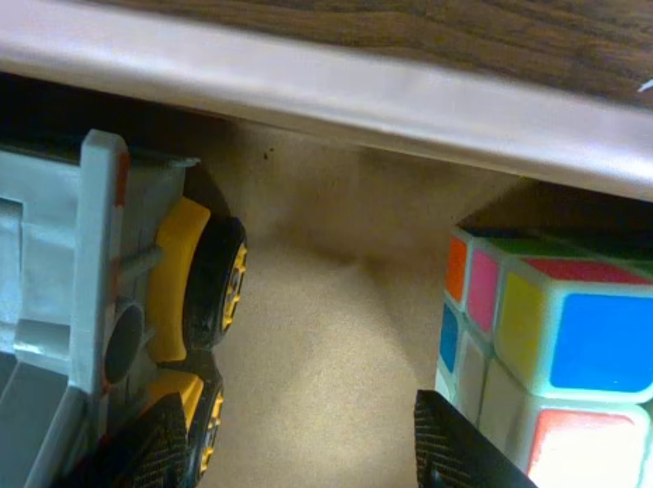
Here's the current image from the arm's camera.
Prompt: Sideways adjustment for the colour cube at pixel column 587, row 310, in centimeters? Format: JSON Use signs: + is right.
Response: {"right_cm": 6.0}

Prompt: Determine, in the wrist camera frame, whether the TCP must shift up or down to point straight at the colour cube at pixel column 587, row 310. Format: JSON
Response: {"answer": "up"}

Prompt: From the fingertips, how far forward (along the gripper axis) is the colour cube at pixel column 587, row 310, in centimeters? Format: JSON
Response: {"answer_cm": 0.5}

